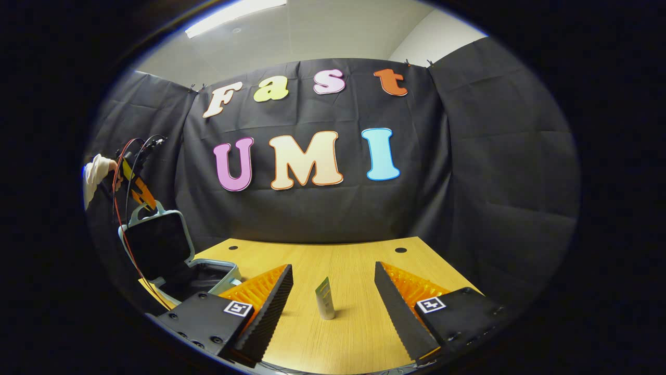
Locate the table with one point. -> column 364, row 260
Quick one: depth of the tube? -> 29.7 centimeters
